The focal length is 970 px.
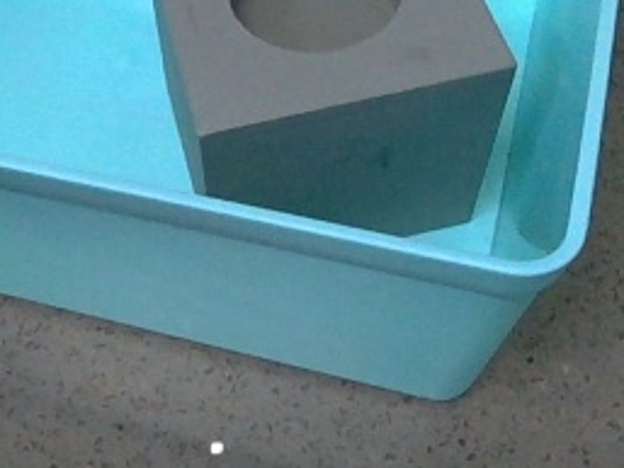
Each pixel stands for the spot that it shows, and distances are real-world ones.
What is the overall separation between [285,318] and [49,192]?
0.077 metres

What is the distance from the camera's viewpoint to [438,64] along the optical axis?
27.6cm

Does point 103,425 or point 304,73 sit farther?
point 103,425

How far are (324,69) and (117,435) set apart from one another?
13.0 cm

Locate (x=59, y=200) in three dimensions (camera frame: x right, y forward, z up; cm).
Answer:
(-6.4, 24.1, 0.9)

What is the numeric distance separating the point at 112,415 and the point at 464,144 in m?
0.138

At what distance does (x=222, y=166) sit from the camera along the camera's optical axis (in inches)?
10.85

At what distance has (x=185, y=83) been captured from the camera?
10.71 inches

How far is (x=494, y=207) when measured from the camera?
0.347 meters

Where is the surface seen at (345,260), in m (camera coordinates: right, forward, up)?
(0.007, 0.233, -0.006)

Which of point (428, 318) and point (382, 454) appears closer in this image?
point (428, 318)

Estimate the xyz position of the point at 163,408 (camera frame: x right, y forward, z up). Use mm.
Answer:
(-48, 305, -56)

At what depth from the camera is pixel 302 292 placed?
256 millimetres

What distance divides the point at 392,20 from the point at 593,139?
0.247 feet

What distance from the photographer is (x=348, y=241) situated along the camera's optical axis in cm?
22.2

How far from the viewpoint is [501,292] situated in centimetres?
22.7

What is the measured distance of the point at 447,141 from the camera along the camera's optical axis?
297 millimetres

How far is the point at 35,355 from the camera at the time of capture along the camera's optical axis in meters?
0.314

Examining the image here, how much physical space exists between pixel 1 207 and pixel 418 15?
13.0 cm

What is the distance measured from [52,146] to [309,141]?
12.6cm
